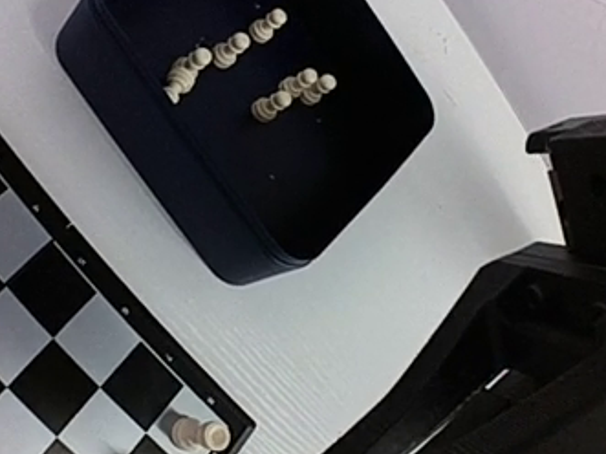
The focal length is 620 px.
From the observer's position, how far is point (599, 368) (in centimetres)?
8.9

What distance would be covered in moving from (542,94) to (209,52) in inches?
16.18

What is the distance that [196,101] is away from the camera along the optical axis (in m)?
0.365

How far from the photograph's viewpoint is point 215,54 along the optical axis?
376 mm

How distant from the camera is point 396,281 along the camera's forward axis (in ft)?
1.433

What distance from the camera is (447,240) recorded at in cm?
48.6

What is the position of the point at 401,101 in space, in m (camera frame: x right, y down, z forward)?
(0.067, -0.086, 0.418)

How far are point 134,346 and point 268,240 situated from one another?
0.083 metres

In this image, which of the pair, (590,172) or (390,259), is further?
(390,259)

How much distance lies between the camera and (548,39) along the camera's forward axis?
22.74 inches

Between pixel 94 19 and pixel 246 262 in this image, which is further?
pixel 246 262

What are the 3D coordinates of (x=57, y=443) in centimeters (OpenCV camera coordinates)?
(-11.0, 9.6, 25.2)

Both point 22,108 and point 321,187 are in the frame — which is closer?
point 22,108

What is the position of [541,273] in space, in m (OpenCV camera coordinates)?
(0.049, 0.010, 0.123)

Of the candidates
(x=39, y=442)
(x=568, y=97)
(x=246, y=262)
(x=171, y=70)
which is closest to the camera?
(x=39, y=442)

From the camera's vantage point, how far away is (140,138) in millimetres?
311

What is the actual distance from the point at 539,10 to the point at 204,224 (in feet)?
1.416

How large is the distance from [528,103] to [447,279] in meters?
0.267

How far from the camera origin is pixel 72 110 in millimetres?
314

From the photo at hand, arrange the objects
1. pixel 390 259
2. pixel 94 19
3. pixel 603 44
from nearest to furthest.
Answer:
pixel 94 19
pixel 390 259
pixel 603 44

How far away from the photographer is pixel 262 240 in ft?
0.998

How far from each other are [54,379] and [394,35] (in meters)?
0.390

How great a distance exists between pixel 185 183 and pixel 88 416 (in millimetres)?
124
